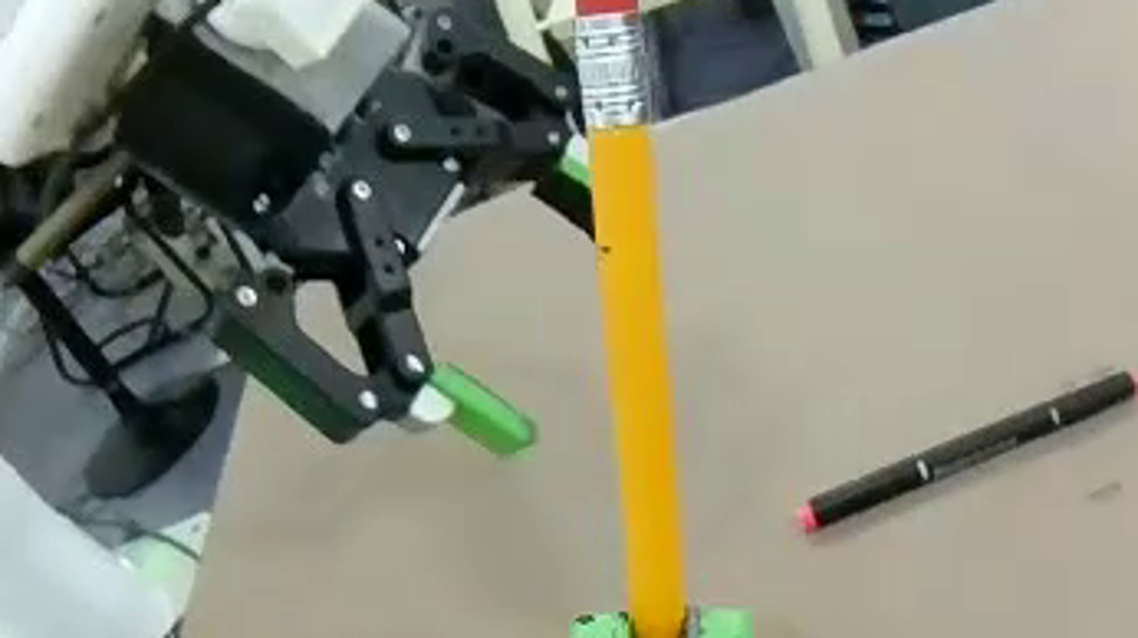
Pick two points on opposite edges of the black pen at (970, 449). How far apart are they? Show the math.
Physical size ≈ 13.1 cm
Edges: (802, 519), (1136, 381)
Apparent size = √((1136 - 802)² + (519 - 381)²) = 361 px
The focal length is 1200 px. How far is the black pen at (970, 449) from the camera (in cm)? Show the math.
Distance from the camera = focal length × physical size / apparent size = 1200 × 13.1 / 361 = 43.5 cm
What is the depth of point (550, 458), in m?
0.513
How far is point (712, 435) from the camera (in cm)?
48.6
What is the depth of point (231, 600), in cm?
53.3
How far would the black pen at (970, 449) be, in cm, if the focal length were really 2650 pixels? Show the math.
Distance from the camera = focal length × physical size / apparent size = 2650 × 13.1 / 361 = 96.2 cm
